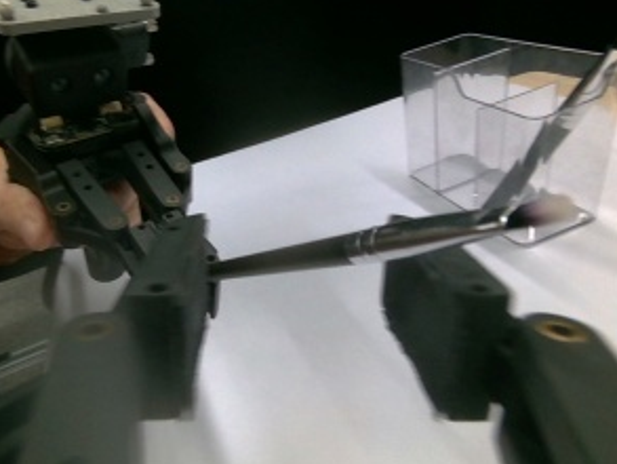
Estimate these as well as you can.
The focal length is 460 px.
the spot at 460,102 or the spot at 169,76 nearer to camera
Answer:
the spot at 460,102
Can you tell if the spot at 253,131 is closer to the camera than the spot at 373,389? (Y/N)
Answer:
N
Distance of the spot at 87,178 from the lens in centimetres?
Answer:
approximately 17.9 cm
When you look at this picture and think about how far things are from the camera, which would you say is nearer, the spot at 24,321 or the spot at 382,140?
Answer:
the spot at 382,140
Between the spot at 87,178 and the spot at 460,102, what's the distance in centimetres?
Answer:
approximately 22.7 cm
What's the as-the-crow-flies distance from the spot at 373,389 to the spot at 169,76 in centimetres?
Answer:
approximately 63.2 cm
